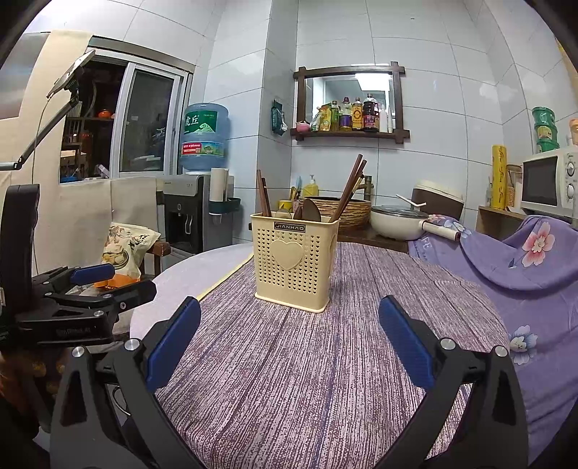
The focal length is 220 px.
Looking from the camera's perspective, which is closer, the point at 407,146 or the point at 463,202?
the point at 463,202

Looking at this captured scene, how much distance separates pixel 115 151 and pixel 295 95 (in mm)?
1247

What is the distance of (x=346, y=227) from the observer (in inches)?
40.74

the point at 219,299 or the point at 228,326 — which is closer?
the point at 228,326

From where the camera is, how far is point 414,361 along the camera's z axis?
68 mm

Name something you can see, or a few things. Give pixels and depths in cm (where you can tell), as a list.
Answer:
- streaky purple cloth (306, 378): 21.2 cm
- flowered purple sheet (534, 274)

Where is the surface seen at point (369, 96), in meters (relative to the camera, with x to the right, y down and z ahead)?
(0.491, -0.839, 1.113)

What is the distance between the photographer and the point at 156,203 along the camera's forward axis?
114.0 centimetres

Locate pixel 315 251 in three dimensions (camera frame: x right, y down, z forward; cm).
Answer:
(4.1, 2.9, 33.8)

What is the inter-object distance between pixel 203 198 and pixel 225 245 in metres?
0.334

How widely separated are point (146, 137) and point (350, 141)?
4.178 ft

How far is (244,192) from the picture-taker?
1.233m

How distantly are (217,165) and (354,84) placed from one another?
1.048m

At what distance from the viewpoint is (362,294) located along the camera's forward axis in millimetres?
417

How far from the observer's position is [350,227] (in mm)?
1039

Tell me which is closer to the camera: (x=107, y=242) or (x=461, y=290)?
(x=461, y=290)

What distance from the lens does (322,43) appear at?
1.206m

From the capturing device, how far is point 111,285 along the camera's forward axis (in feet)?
1.588
